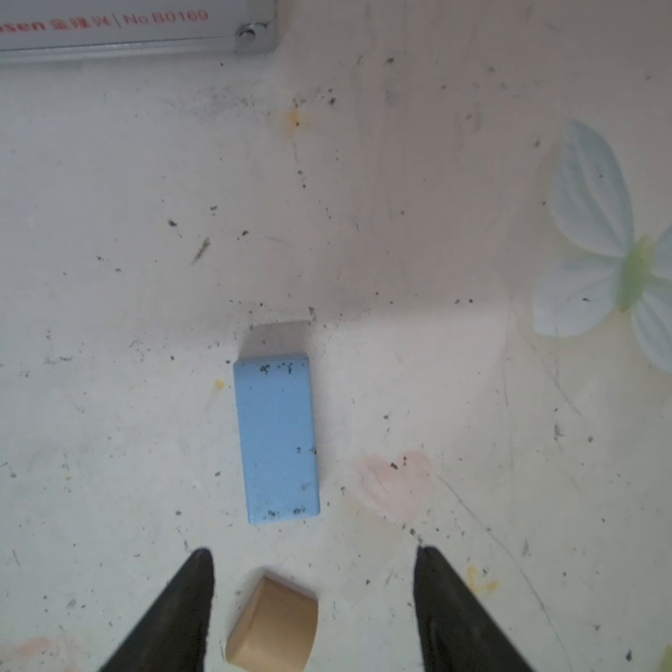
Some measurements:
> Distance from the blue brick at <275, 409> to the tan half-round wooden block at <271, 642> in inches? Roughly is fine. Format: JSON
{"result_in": 4}
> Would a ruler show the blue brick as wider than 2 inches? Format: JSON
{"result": false}
